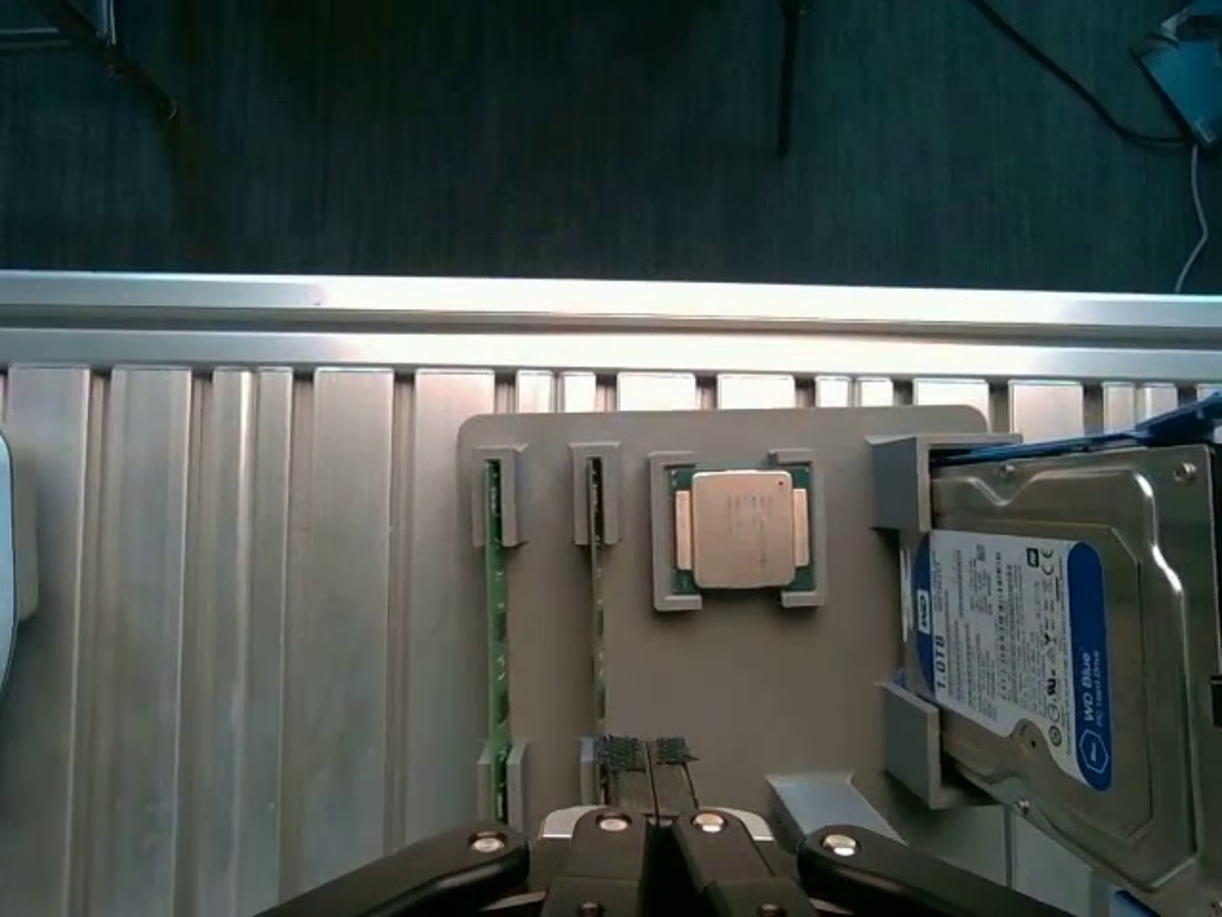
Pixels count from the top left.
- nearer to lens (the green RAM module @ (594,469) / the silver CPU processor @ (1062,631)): silver CPU processor
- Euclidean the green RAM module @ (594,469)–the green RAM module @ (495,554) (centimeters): 4.7
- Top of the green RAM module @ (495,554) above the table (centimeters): 2.8
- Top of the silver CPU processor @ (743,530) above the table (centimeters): 1.6
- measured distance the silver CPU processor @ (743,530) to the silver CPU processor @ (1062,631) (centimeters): 11.1
